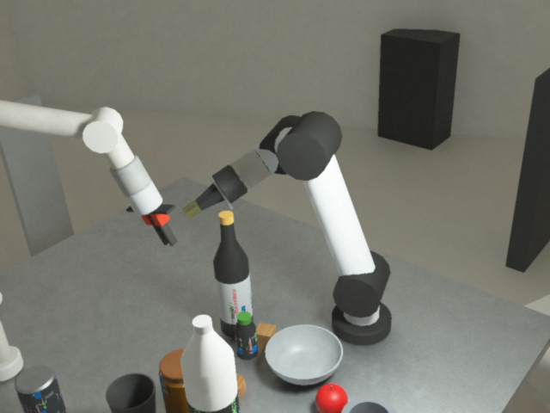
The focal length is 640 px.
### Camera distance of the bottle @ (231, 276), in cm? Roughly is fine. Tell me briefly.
In this image, the depth of the bottle @ (231, 276) is roughly 135 cm.

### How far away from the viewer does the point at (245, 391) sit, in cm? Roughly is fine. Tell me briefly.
The camera sees the point at (245, 391) at a depth of 129 cm.

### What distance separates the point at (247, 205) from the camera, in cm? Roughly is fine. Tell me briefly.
Along the camera's viewing axis, the point at (247, 205) is 195 cm out.

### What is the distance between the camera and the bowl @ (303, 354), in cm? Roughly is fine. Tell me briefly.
The bowl @ (303, 354) has a depth from the camera of 137 cm.

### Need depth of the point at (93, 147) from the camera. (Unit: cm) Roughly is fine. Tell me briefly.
In camera coordinates, the point at (93, 147) has a depth of 113 cm.

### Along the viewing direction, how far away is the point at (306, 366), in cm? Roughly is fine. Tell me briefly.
The depth of the point at (306, 366) is 134 cm.

